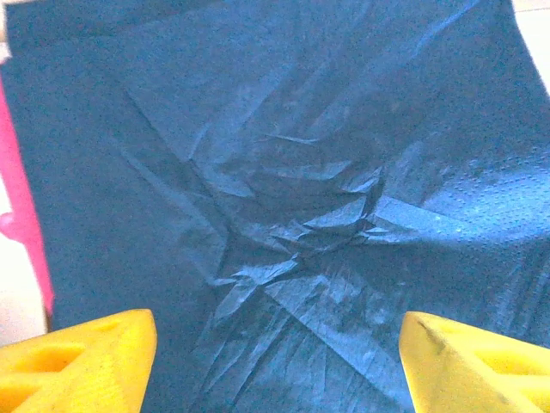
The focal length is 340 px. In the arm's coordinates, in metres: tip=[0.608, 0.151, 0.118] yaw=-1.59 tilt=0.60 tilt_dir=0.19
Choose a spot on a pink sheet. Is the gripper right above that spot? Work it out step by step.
Pink sheet: at (21, 215)
Where the gripper would land: (289, 307)
Gap right in the image ≈ -0.116 m
Gap up in the image ≈ 0.035 m
Image right, in the arm's axes = (cos(yaw), sin(yaw)) = (cos(-1.59), sin(-1.59)) = (-0.019, -1.000)
Image up, in the arm's axes = (-sin(yaw), cos(yaw)) = (1.000, -0.019)
Move = gap right * image right + gap up * image up = -0.116 * (-0.019, -1.000) + 0.035 * (1.000, -0.019) = (0.037, 0.115) m
Target = tip + move = (0.608, 0.151) + (0.037, 0.115) = (0.645, 0.266) m
Distance to move = sqrt(0.037^2 + 0.115^2) = 0.121 m
Lined up (within 0.02 m)? 0.121 >= 0.02, so no
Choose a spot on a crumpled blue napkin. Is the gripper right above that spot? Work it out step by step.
Crumpled blue napkin: at (283, 198)
Where the gripper would land: (289, 307)
Gap right in the image ≈ -0.002 m
Gap up in the image ≈ 0.041 m
Image right, in the arm's axes = (cos(yaw), sin(yaw)) = (cos(-1.59), sin(-1.59)) = (-0.019, -1.000)
Image up, in the arm's axes = (-sin(yaw), cos(yaw)) = (1.000, -0.019)
Move = gap right * image right + gap up * image up = -0.002 * (-0.019, -1.000) + 0.041 * (1.000, -0.019) = (0.041, 0.001) m
Target = tip + move = (0.608, 0.151) + (0.041, 0.001) = (0.649, 0.152) m
Distance to move = sqrt(0.041^2 + 0.001^2) = 0.041 m
Lined up (within 0.02 m)? 0.041 >= 0.02, so no
